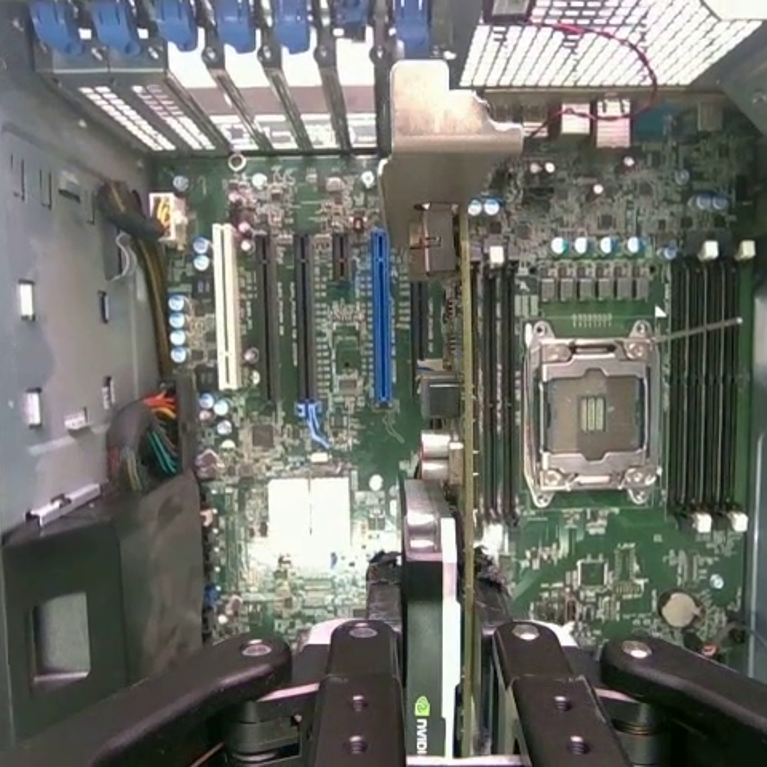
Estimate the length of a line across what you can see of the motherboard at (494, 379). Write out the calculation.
Actual size: about 30.6 cm
Endpoints: (197, 385), (748, 375)
Size in pixels = sqrt((748 - 197)^2 + (385 - 375)^2) = 551 px
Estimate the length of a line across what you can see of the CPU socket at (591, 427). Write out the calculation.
Actual size: about 8.4 cm
Endpoints: (591, 339), (591, 489)
Size in pixels = 489 - 339 = 150 px
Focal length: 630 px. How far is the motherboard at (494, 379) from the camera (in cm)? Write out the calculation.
Depth = focal length * actual size / size in pixels = 630 * 30.6 / 551 = 35.0 cm
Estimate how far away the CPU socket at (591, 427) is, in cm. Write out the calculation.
Depth = focal length * actual size / size in pixels = 630 * 8.4 / 150 = 35.3 cm
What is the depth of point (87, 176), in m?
0.267
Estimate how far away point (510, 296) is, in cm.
34.1
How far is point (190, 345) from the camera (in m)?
0.340
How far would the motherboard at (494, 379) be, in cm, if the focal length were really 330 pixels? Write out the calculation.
Depth = focal length * actual size / size in pixels = 330 * 30.6 / 551 = 18.3 cm
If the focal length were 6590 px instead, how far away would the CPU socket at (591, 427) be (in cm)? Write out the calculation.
Depth = focal length * actual size / size in pixels = 6590 * 8.4 / 150 = 369.0 cm
